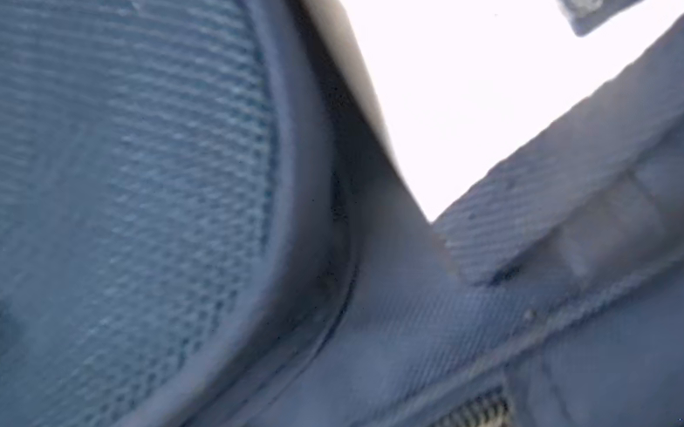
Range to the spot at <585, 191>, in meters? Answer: The spot at <585, 191> sits about 0.069m away.
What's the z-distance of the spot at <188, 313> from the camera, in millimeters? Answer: Around 88mm.
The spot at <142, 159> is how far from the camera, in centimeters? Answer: Roughly 9.4cm from the viewpoint.
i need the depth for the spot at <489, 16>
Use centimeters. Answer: The depth is 7.8cm.
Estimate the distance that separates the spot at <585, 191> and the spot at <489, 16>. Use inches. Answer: Close to 1.0in.
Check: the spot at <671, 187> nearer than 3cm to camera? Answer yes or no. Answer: No.
